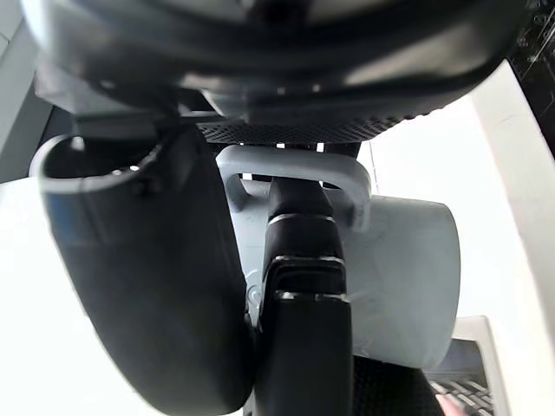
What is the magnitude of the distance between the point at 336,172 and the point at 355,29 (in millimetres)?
49

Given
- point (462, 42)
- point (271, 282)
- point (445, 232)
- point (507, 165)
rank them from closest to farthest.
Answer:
point (462, 42) < point (271, 282) < point (445, 232) < point (507, 165)

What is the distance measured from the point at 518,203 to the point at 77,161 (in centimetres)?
23.6

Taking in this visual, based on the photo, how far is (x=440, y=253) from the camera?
0.093 m

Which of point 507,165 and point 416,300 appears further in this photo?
point 507,165

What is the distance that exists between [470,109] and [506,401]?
0.225m

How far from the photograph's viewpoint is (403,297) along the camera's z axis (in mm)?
95

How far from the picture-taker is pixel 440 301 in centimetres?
9.3

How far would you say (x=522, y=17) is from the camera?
47mm

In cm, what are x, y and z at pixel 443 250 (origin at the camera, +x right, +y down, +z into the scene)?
(5.8, 1.4, 9.2)

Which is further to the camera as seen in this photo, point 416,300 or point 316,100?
point 416,300

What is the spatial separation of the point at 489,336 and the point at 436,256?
0.186 metres

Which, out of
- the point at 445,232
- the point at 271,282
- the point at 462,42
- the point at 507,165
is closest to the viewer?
the point at 462,42

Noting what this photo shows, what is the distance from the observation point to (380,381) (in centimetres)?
8.9

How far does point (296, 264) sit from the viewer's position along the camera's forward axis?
0.070m

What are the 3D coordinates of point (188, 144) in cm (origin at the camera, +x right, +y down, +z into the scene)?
(-1.7, -1.3, 4.9)

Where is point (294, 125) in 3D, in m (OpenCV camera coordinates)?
(0.003, -0.021, 0.061)

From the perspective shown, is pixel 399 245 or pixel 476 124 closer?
pixel 399 245

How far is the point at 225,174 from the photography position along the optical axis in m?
0.089

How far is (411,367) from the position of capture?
93 millimetres

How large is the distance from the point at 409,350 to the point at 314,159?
0.245 feet

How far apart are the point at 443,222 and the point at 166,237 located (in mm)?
93

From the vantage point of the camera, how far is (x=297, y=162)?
0.284 feet
